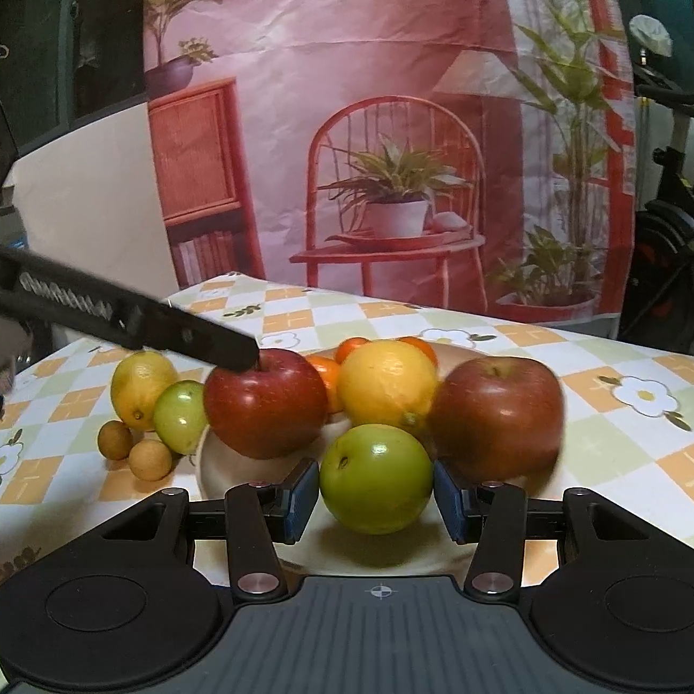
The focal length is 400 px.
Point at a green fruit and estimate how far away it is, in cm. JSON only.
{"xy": [375, 471], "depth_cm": 13.0}
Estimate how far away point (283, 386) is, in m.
0.20
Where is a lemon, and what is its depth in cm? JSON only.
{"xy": [143, 374], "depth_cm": 23.7}
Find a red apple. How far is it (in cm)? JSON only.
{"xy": [268, 410], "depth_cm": 19.2}
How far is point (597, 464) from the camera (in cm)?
19.6
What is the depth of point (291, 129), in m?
0.72
